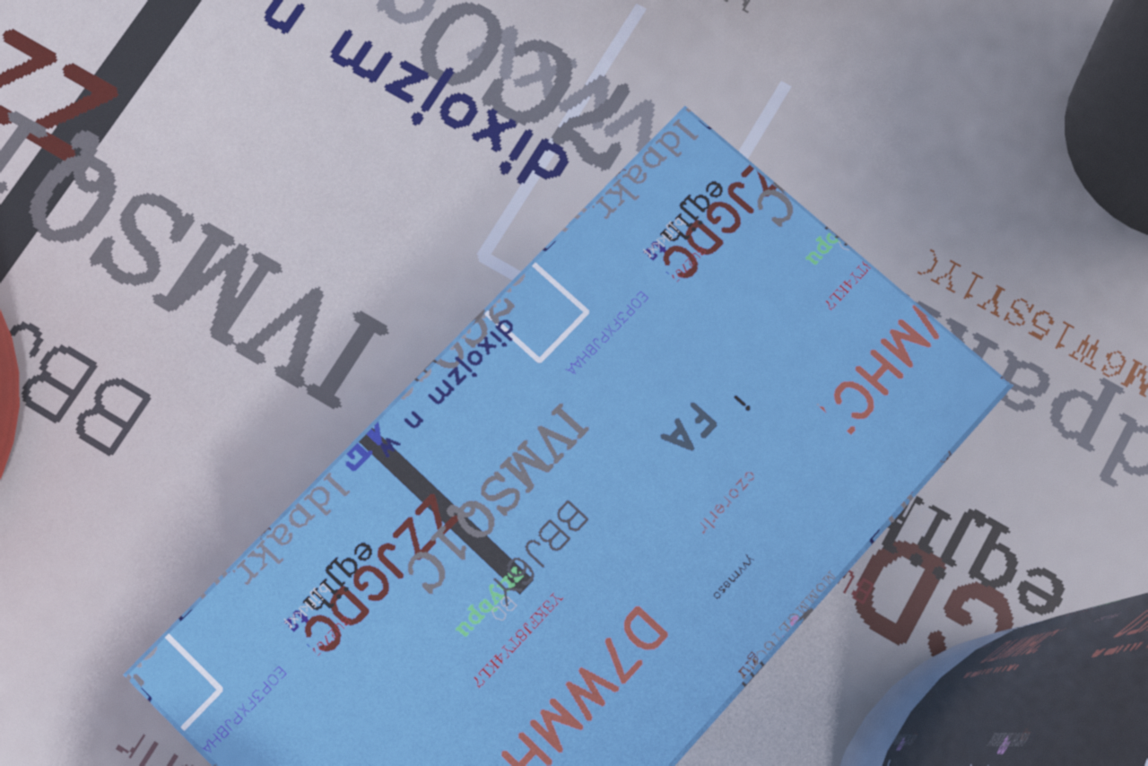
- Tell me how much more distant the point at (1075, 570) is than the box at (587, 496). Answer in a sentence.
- The camera's distance to the point at (1075, 570) is greater than its distance to the box at (587, 496) by 7.3 centimetres.
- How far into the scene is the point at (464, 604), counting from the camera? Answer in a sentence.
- The z-distance from the camera to the point at (464, 604) is 21.5 centimetres.
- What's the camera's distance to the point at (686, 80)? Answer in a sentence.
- From where the picture was taken, the point at (686, 80) is about 31.6 centimetres away.
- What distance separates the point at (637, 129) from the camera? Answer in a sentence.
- Judging by eye, the point at (637, 129) is 31.4 centimetres from the camera.
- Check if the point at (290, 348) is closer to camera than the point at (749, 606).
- no
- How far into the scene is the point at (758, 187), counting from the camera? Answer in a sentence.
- The camera sees the point at (758, 187) at a depth of 23.0 centimetres.
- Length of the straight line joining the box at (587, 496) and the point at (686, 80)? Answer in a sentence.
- The point at (686, 80) lies at a distance from the box at (587, 496) of about 12.9 centimetres.
